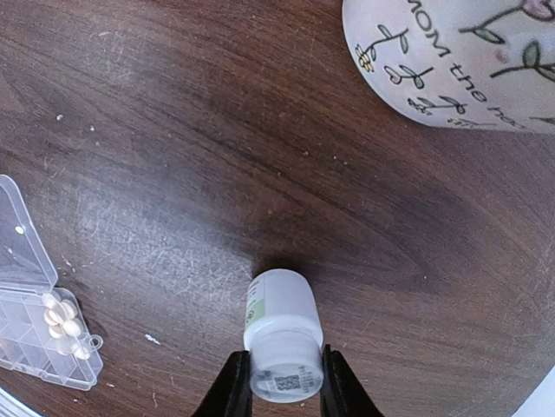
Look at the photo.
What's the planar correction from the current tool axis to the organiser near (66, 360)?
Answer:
left: 0.135 m / down: 0.053 m
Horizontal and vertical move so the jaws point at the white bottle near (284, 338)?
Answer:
left: 0.001 m / up: 0.013 m
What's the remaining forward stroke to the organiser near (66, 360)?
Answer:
roughly 0.018 m
